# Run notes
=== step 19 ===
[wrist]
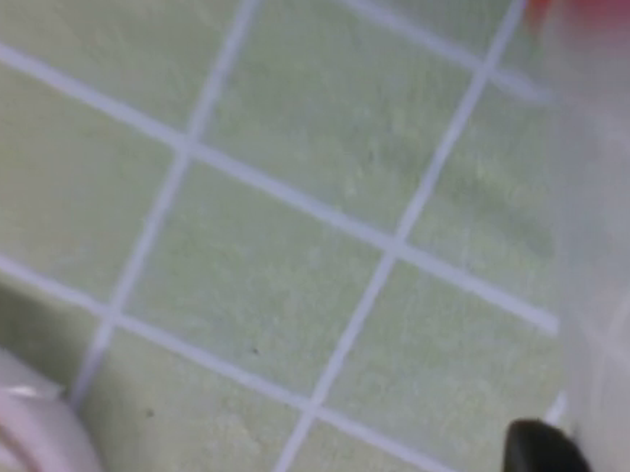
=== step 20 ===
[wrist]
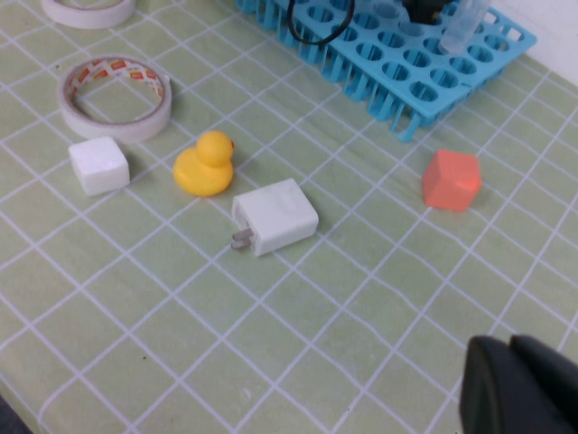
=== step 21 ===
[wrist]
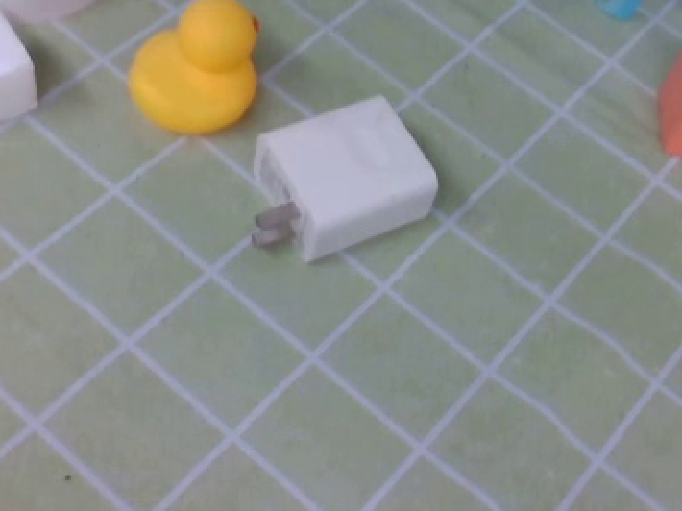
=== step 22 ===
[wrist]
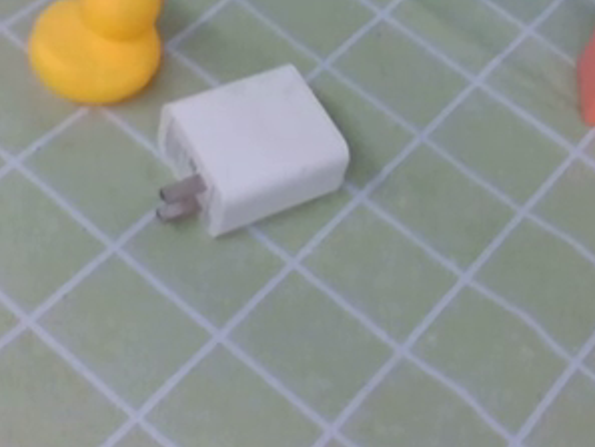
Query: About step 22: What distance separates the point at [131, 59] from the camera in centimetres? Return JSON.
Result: {"estimate_cm": 43.8}
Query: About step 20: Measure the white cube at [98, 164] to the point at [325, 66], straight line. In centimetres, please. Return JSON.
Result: {"estimate_cm": 26.4}
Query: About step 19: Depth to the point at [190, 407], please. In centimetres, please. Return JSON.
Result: {"estimate_cm": 19.6}
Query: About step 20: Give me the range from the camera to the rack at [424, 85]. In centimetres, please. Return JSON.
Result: {"estimate_cm": 50.8}
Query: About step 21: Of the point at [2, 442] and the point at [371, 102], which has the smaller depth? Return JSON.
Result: {"estimate": "point at [2, 442]"}
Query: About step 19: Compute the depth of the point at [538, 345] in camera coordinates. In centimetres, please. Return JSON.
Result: {"estimate_cm": 19.6}
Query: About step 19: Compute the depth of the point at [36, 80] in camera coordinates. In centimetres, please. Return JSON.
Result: {"estimate_cm": 18.1}
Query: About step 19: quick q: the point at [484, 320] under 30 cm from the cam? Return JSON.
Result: {"estimate": true}
